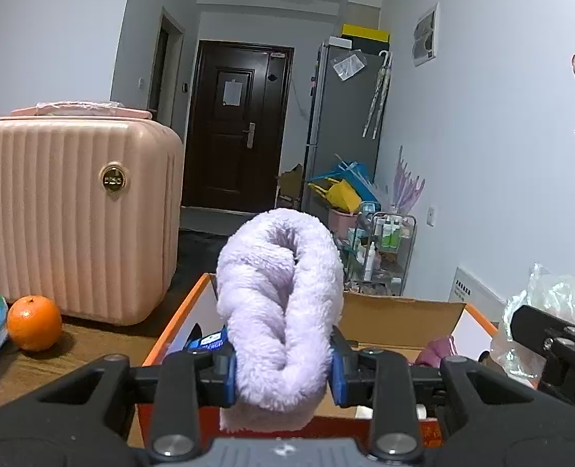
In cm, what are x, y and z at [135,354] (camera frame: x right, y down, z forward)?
(-16.1, 12.7, 36.6)

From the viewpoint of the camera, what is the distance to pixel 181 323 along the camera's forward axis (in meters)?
0.32

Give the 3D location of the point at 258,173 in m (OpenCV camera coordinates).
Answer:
(-0.363, -0.746, 4.692)

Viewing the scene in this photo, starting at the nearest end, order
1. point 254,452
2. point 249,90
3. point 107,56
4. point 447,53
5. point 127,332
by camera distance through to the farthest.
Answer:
1. point 254,452
2. point 127,332
3. point 447,53
4. point 107,56
5. point 249,90

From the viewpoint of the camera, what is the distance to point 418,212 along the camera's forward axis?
1975 millimetres

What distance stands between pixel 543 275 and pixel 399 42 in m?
2.82

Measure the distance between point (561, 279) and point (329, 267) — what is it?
126 mm

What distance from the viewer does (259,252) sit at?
0.494 feet

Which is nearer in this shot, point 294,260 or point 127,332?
point 294,260

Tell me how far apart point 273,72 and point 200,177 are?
1582 millimetres

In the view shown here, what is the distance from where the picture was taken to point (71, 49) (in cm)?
220.0

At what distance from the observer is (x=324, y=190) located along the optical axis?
9.181 feet

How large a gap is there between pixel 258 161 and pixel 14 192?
14.388 ft

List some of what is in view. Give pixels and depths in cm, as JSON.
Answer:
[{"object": "open orange cardboard box", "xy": [182, 323], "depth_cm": 32.3}, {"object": "rolled lilac fleece towel", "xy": [281, 308], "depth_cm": 13.6}, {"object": "wooden table", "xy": [95, 339], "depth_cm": 37.8}, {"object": "ribbed pink case", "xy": [64, 216], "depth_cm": 36.0}]

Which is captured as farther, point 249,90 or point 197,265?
point 249,90

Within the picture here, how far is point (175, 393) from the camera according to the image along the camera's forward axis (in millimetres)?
78

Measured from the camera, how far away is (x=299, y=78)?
4.39 m

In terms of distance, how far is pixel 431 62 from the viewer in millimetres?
1882
